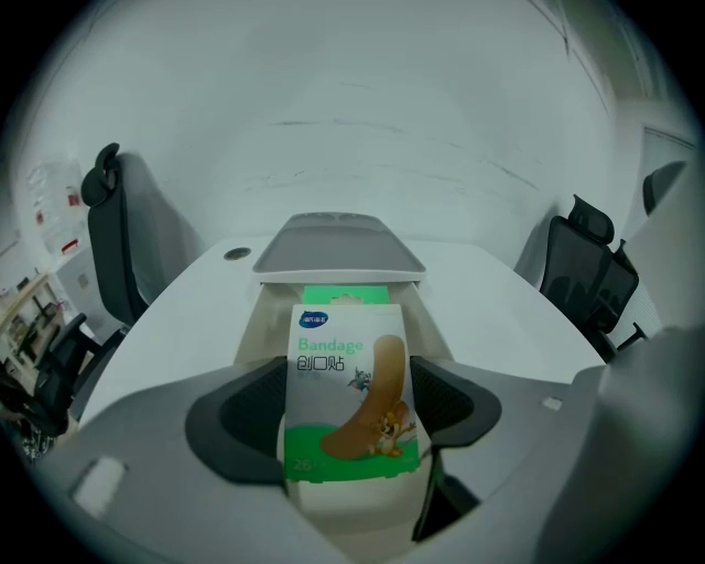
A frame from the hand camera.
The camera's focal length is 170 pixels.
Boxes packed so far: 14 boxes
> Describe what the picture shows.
A gripper with dark fingertips is around a white and green bandage box at a white table, with a grey-topped white container behind it and black office chairs on both sides.
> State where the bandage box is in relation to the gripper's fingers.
The bandage box is between the gripper's two dark fingertips.
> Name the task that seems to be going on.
Handling a box of bandages
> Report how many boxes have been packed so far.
14 boxes have been packed so far.
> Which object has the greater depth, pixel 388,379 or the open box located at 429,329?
The open box located at 429,329 is further away.
